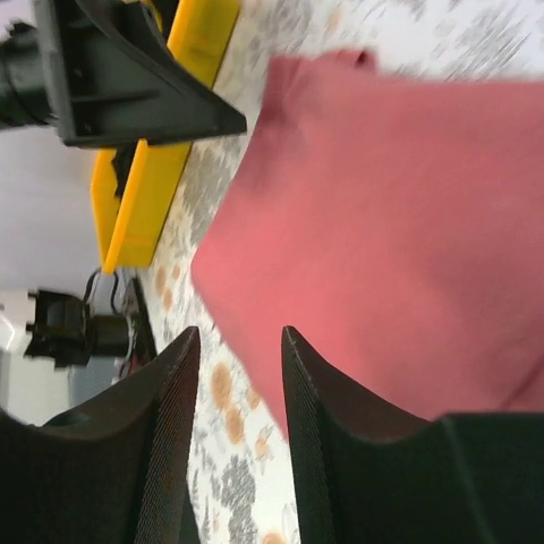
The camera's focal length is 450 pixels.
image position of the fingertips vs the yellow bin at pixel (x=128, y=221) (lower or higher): lower
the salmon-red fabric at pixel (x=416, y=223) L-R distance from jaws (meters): right 0.081
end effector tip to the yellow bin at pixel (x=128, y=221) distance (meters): 0.433
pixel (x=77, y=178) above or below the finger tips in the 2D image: above
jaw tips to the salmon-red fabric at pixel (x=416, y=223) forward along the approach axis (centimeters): 7.0
